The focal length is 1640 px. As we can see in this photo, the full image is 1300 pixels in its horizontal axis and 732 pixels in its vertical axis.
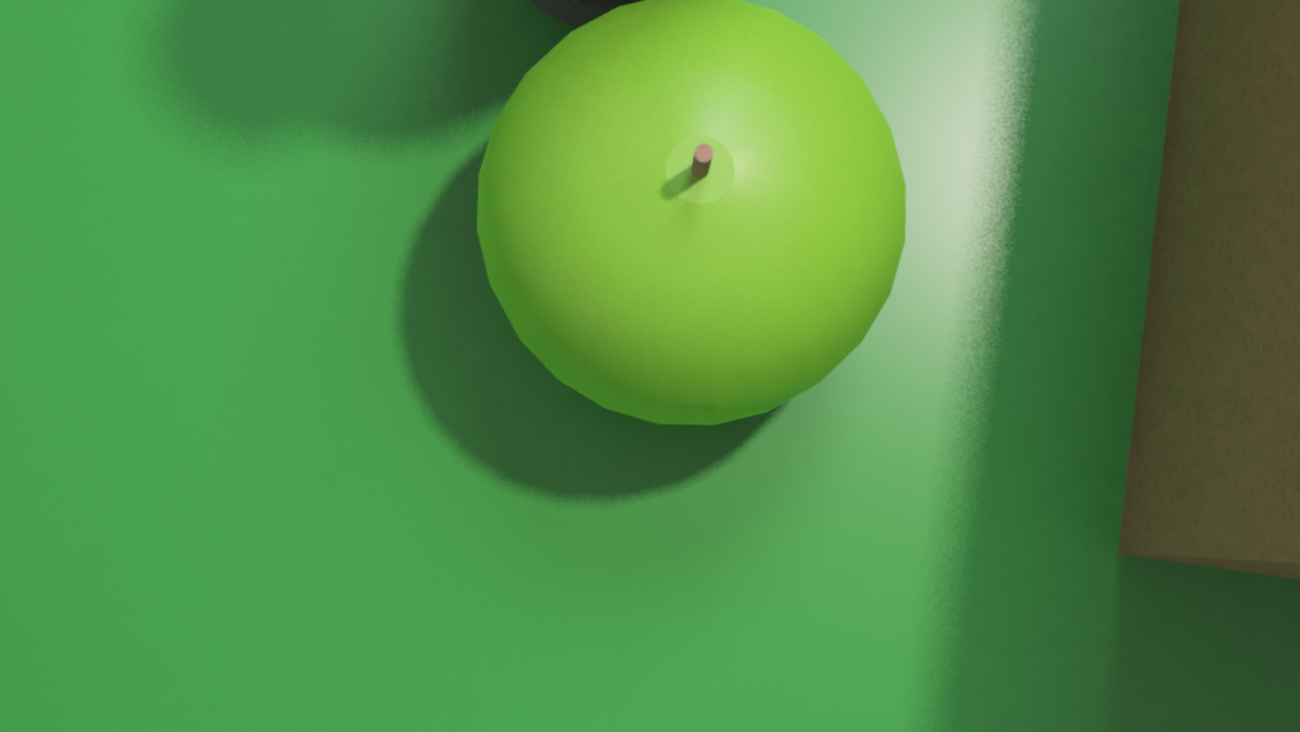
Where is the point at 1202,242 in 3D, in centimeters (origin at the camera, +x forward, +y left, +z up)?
(26.0, -8.8, 2.0)

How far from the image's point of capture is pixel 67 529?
0.279m

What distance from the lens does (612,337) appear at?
0.760 feet

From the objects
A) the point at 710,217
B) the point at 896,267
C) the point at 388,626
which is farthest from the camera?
the point at 388,626

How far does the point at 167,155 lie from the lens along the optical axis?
285 mm

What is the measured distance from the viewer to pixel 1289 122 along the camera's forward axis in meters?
0.230

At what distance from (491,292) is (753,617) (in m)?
0.072

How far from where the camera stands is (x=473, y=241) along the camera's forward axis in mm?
285

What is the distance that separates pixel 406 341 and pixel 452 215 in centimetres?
2.3

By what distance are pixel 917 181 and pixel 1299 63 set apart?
0.073 m

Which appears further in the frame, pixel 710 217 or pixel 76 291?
pixel 76 291

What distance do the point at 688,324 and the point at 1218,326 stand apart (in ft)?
0.271

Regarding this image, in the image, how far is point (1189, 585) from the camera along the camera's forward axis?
0.281 metres

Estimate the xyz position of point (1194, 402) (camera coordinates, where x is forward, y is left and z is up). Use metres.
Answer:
(0.253, -0.084, -0.006)

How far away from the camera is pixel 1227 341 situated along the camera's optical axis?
0.243 meters

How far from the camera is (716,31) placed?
0.233 m

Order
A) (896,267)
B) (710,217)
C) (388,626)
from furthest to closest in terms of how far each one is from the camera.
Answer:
(388,626) > (896,267) > (710,217)

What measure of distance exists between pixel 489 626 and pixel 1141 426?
116 mm

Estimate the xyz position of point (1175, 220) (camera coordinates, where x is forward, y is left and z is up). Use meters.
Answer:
(0.276, -0.088, 0.024)

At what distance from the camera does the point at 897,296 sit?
0.934 feet

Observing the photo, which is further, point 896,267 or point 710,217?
point 896,267

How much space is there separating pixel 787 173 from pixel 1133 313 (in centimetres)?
9.0
